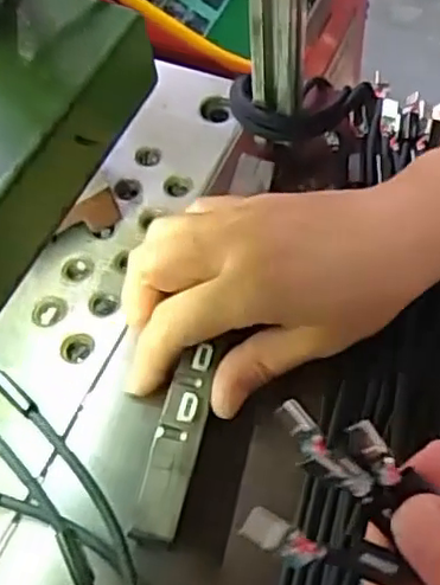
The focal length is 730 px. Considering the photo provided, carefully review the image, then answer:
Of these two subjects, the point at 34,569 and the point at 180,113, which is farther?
the point at 180,113

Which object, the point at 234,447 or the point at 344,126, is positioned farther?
the point at 344,126

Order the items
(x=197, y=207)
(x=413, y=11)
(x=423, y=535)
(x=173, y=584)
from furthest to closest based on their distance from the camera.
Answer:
(x=413, y=11)
(x=197, y=207)
(x=173, y=584)
(x=423, y=535)

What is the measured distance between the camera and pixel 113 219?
1.184ft

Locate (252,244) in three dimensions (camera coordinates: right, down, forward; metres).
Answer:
(0.013, -0.019, 0.286)

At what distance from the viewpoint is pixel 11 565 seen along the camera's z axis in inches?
11.52

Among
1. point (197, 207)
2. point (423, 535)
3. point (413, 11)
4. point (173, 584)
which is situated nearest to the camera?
point (423, 535)

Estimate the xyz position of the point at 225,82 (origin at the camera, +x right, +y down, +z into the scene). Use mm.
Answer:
(3, -120, 407)

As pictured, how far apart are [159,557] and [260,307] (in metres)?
0.100

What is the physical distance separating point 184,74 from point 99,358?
0.178 meters

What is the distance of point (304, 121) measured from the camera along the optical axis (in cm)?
35.9

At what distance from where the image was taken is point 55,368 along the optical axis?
328 mm

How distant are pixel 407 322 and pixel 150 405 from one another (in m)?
0.115

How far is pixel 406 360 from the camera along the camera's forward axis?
30.8 centimetres

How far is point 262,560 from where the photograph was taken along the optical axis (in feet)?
0.944

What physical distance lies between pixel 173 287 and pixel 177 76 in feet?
0.548

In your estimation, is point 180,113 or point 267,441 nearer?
point 267,441

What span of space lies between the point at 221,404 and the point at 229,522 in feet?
0.149

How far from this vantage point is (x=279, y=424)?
0.304 m

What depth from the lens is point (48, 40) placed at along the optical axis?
0.243m

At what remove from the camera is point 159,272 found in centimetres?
29.6

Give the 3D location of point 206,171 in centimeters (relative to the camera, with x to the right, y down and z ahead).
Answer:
(-0.7, -6.3, 37.7)
